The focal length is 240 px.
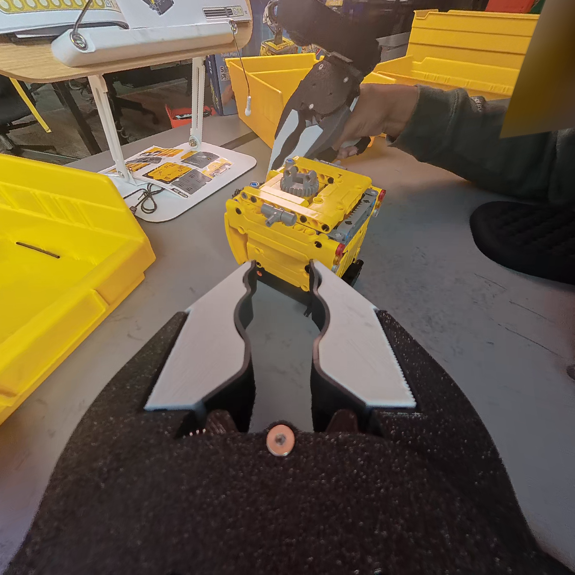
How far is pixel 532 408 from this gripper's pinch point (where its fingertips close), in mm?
211

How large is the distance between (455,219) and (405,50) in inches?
39.87

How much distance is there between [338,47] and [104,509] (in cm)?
34.4

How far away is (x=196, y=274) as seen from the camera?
259 millimetres

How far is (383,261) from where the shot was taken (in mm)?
276

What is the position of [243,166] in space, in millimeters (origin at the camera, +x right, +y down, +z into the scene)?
(-75, -206, 410)

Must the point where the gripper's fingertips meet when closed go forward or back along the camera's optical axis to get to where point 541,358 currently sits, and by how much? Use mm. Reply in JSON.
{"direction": "forward", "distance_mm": 52}

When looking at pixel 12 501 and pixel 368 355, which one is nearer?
pixel 368 355

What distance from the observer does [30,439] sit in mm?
162

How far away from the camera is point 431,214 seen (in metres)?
0.336

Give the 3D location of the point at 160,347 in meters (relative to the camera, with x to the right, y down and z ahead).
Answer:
(-0.042, 0.020, 0.079)

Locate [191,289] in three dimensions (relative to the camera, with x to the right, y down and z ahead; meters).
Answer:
(-0.098, 0.002, 0.246)

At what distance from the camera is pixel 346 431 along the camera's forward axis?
57mm

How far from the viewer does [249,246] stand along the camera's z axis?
0.196 meters

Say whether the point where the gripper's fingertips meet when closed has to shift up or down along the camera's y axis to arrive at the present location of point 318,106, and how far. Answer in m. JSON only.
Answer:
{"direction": "up", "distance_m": 0.196}

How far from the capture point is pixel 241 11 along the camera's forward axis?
315 millimetres

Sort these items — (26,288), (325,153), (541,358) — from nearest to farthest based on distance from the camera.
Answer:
(541,358) < (26,288) < (325,153)

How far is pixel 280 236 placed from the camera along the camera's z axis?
6.52 inches

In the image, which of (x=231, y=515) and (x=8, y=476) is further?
(x=8, y=476)

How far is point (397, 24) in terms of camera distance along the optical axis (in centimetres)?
298.4

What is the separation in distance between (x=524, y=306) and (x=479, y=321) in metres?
0.057

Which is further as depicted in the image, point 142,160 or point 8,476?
point 142,160

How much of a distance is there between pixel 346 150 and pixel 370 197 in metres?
0.192

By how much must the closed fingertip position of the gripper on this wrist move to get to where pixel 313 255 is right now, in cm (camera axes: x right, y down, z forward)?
(1.7, -0.7, 0.7)

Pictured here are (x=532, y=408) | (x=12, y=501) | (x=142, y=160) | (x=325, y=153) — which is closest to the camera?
(x=12, y=501)

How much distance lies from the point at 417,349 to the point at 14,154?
246.0 centimetres

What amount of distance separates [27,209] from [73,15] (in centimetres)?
17.1
